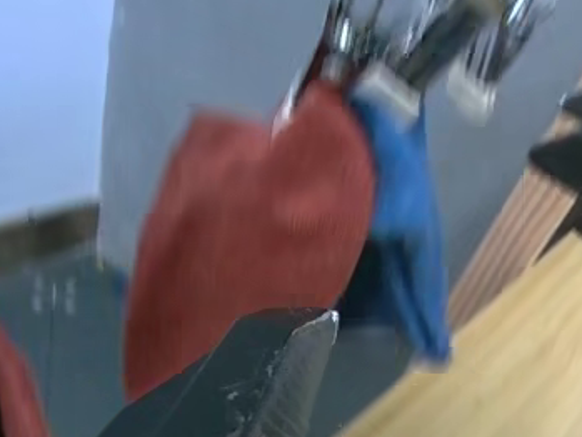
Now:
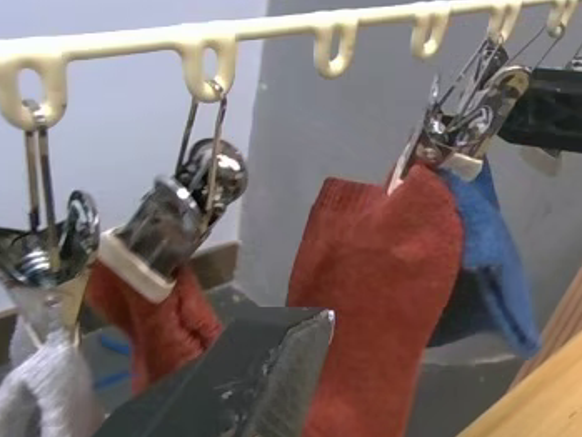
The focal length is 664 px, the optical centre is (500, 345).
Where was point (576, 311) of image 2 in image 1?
[481, 282]
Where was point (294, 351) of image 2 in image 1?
on the gripper
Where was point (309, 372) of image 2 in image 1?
on the gripper
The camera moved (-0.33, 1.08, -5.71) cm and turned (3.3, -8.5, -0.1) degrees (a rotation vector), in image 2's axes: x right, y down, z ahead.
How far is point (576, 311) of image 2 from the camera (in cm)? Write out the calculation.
Match in image 1: (481, 282)
Lens distortion: small
With the camera's turn undone = (481, 282) rotated by (-3.3, 8.5, 0.1) degrees = (580, 320)
Shift in y = 320 - 311 = 9 px, too small to triangulate
Depth ≈ 60.8 cm
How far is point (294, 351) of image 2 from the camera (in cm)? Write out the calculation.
Match in image 1: it moves with the camera, so can't triangulate
Depth ≈ 8.4 cm
